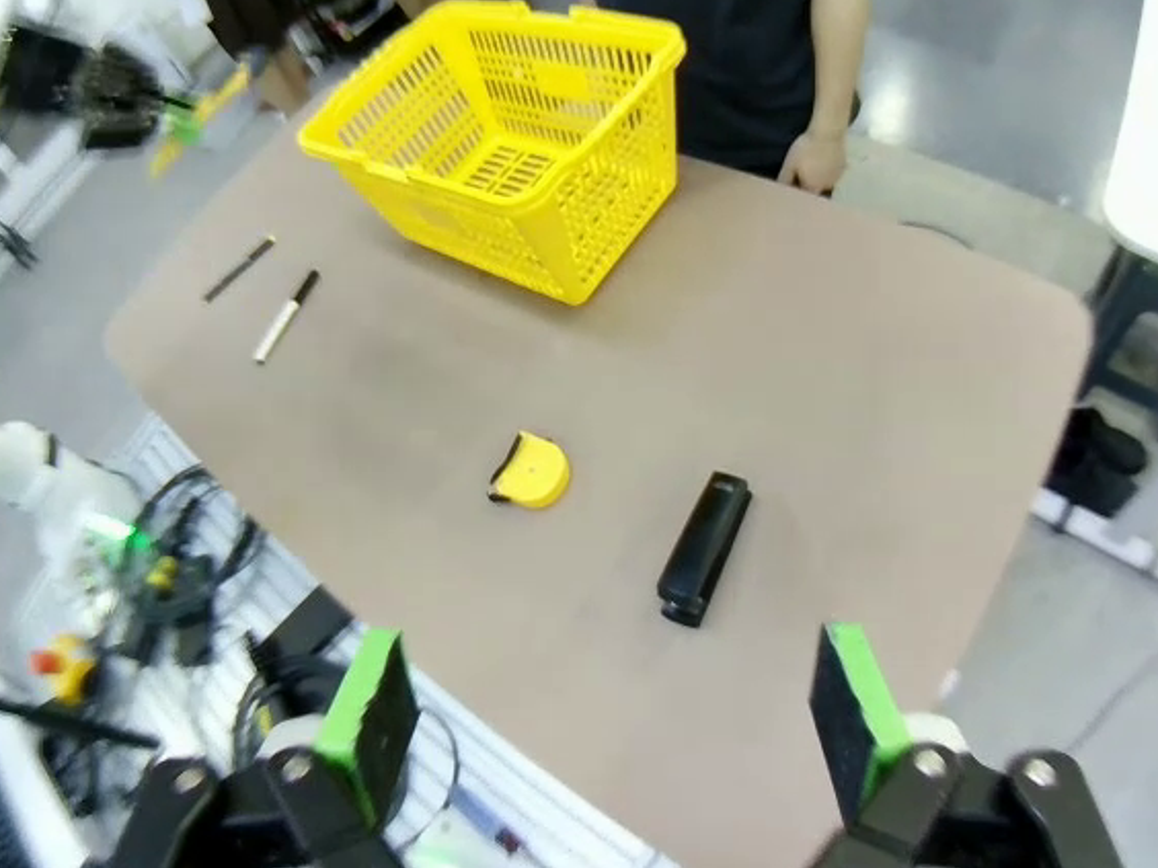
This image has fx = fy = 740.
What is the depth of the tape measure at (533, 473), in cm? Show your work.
Real size ~ 6.1 cm
Edge pixels: (517, 505), (550, 441)
Apparent size = sqrt((550 - 517)**2 + (505 - 441)**2) = 72 px
Depth = focal length * real size / apparent size = 740 * 6.1 / 72 = 62.7 cm
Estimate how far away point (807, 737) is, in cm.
48.7
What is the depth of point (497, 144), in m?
0.890
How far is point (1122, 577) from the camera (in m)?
1.270
